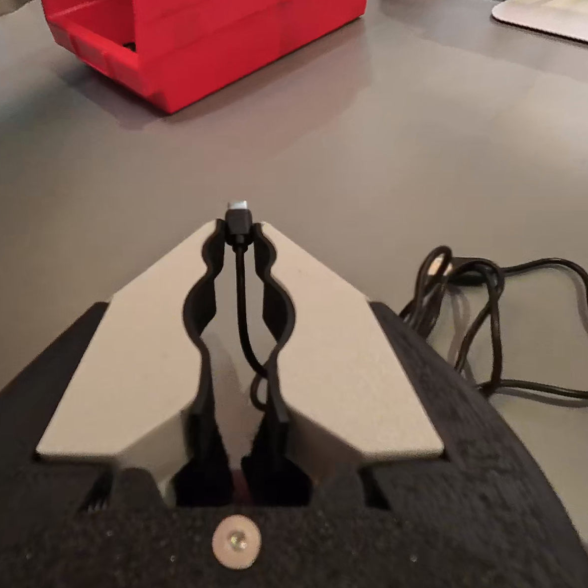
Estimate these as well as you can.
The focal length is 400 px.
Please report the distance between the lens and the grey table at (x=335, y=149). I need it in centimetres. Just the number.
29.4

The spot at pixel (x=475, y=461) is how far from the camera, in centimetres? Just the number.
6.9

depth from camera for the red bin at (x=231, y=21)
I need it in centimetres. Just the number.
31.9

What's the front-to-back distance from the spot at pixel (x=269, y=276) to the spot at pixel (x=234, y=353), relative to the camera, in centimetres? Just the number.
9.4

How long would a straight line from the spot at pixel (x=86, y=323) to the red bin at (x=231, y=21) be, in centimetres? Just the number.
33.5

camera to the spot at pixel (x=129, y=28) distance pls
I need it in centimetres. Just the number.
42.8

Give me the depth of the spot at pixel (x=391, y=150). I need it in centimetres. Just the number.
29.1

